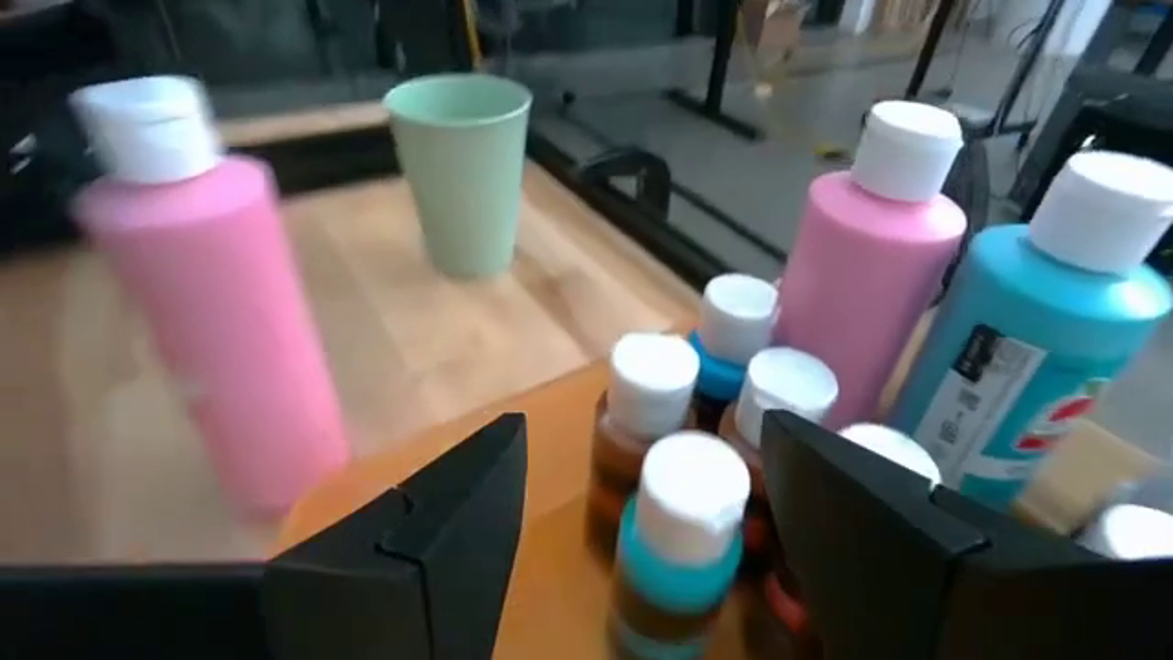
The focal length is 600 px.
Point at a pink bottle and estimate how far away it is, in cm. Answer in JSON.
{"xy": [220, 312], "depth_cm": 18.5}
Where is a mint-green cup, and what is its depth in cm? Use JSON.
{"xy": [462, 175], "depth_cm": 33.1}
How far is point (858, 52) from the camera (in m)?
4.460
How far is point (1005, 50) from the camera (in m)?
3.450
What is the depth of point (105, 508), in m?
0.240
